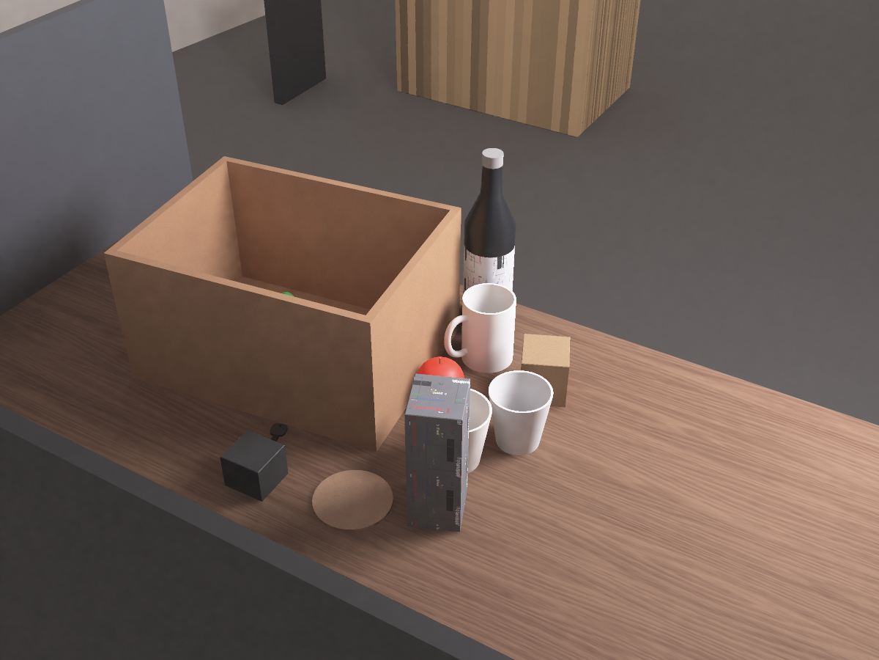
Question: What distance is the mug at pixel <485, 329> from the camera at?
(A) 0.18 m
(B) 0.74 m
(C) 1.49 m
(D) 0.37 m
Answer: (C) 1.49 m

Question: Which one's nearer, the point at <524, 339> or the point at <518, 279>?
(A) the point at <518, 279>
(B) the point at <524, 339>
Answer: (B) the point at <524, 339>

Question: depth from camera for the box at pixel <549, 362>
(A) 0.83 m
(B) 1.44 m
Answer: (B) 1.44 m

